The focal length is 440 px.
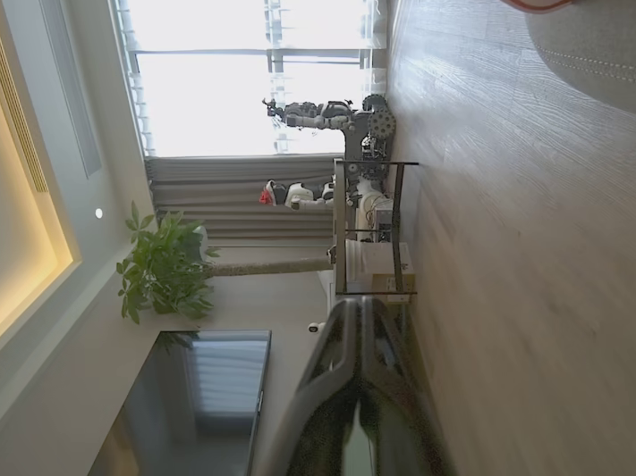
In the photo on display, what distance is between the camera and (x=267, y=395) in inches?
115.10

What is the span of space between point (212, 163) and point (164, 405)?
2.110 m

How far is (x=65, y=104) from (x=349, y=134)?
2259 mm

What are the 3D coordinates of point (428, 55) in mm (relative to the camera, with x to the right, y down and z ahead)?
(539, -892, 2129)

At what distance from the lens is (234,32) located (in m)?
3.744

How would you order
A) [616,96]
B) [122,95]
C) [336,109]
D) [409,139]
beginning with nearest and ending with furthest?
1. [616,96]
2. [409,139]
3. [336,109]
4. [122,95]

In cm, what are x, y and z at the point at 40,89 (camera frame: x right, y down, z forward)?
(-201.8, -108.4, 337.3)

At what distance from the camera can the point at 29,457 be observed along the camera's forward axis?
105.39 inches

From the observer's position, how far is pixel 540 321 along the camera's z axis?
1008 mm

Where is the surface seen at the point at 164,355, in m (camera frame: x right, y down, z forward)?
(-1.105, 0.858, 3.293)

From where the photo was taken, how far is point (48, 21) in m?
3.451

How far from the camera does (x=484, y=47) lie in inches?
52.96

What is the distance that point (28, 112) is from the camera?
3.216 m

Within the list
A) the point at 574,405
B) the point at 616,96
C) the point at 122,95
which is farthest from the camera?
the point at 122,95

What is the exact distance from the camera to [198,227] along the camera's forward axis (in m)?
3.926

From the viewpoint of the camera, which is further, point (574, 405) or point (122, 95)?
point (122, 95)

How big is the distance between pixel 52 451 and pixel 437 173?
2.730 meters

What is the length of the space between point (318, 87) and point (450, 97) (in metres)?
2.286

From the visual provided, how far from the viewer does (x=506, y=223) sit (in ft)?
3.950

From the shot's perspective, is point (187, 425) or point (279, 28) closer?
point (187, 425)

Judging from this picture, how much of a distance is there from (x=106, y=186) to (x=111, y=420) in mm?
2153

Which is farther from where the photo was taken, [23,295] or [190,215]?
[190,215]

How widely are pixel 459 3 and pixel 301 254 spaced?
9.417 feet
